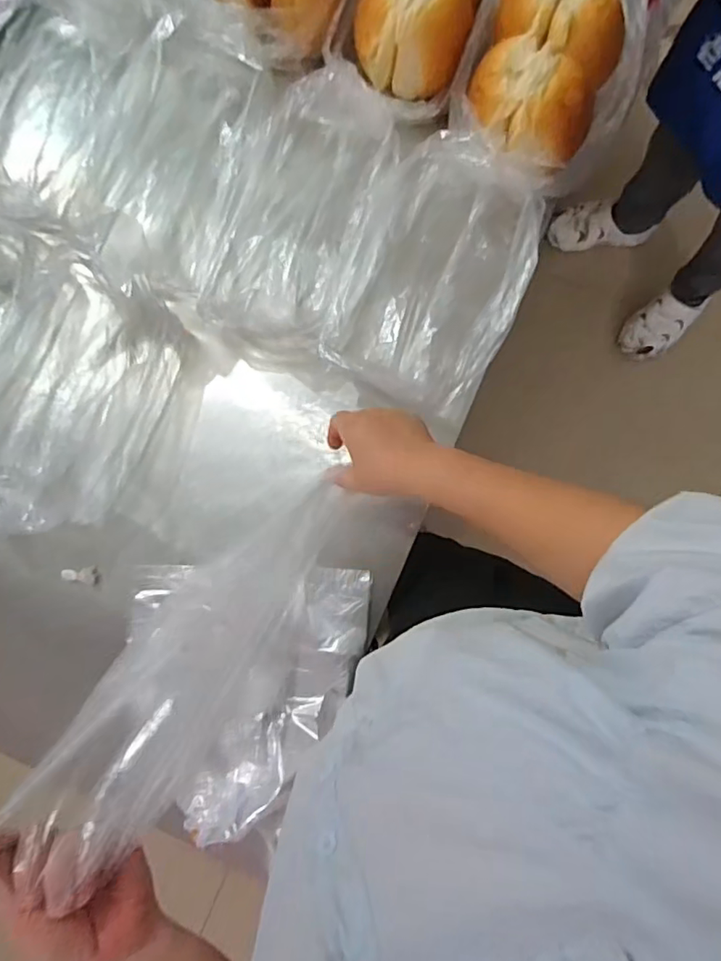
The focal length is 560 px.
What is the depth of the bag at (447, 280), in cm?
69.7
